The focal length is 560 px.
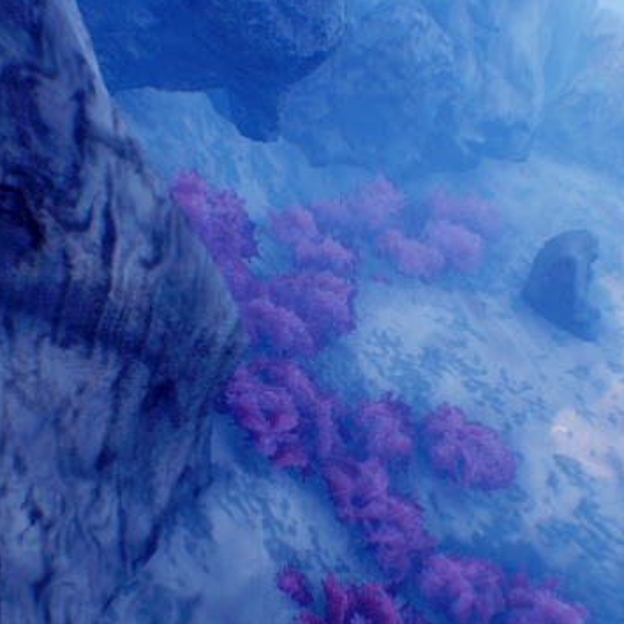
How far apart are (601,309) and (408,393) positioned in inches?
219

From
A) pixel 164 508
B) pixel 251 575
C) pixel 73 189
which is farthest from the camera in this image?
pixel 251 575

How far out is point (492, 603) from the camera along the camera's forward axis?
6617 mm

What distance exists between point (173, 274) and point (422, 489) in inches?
230

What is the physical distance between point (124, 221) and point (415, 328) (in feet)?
25.0

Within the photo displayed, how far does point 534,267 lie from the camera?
38.5 ft

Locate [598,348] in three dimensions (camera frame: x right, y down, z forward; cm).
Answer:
(576, 76, 1109)

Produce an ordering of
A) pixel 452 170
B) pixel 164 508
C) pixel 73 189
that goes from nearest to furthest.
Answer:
pixel 73 189 < pixel 164 508 < pixel 452 170

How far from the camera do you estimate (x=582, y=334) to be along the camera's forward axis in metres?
11.2

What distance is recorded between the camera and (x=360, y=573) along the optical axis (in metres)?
6.37

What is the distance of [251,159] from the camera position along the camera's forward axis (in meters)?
11.9

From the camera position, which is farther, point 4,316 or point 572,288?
point 572,288

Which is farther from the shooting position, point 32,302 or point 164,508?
point 164,508

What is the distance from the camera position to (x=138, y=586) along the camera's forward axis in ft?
13.6

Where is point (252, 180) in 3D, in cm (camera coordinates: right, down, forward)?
(-114, -253, 1159)

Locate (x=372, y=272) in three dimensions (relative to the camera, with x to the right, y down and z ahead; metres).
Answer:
(1.21, -0.72, 11.14)

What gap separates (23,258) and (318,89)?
1006 cm

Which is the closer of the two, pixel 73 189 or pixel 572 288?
pixel 73 189

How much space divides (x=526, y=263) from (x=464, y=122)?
3.78 m

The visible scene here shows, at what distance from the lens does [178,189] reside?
341 inches

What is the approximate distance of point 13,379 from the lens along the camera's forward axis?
3.26 metres

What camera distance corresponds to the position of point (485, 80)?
14.2 m

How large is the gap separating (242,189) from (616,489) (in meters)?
8.42
